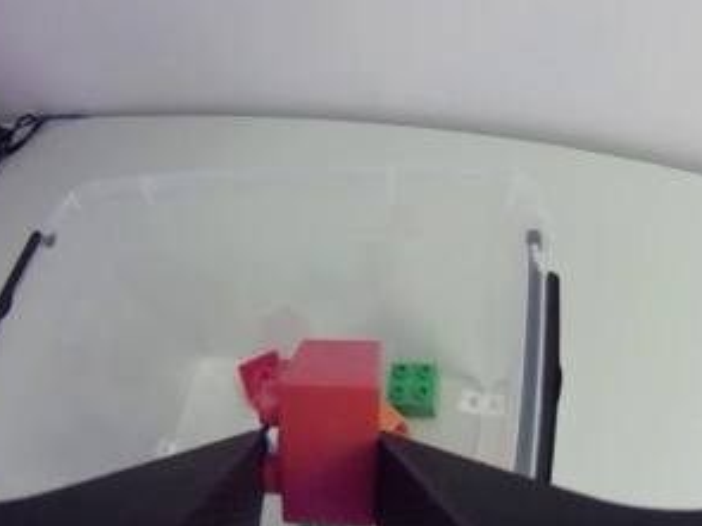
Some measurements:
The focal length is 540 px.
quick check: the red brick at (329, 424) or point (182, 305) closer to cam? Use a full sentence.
The red brick at (329, 424) and point (182, 305) differ in depth, and the closer of them is the red brick at (329, 424).
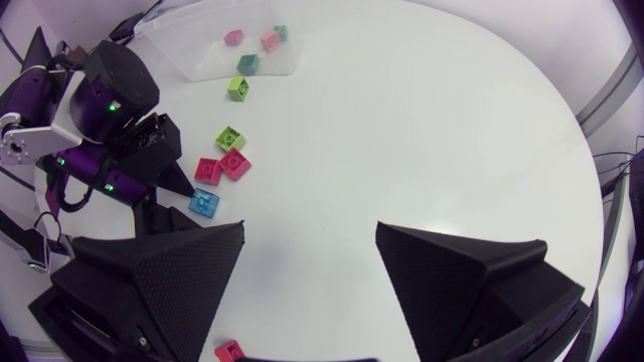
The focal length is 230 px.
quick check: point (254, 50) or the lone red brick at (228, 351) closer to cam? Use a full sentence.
Point (254, 50) and the lone red brick at (228, 351) differ in depth, and the closer of them is the lone red brick at (228, 351).
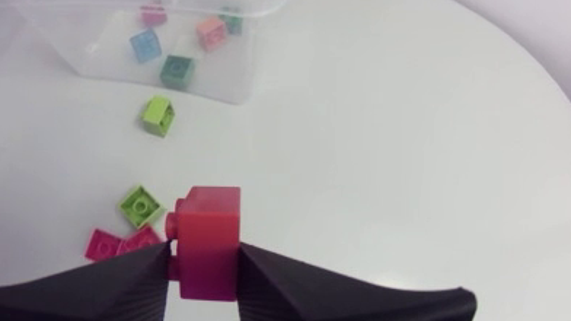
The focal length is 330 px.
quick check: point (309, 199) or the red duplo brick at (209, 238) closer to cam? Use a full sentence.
Point (309, 199) and the red duplo brick at (209, 238) differ in depth, and the closer of them is the red duplo brick at (209, 238).
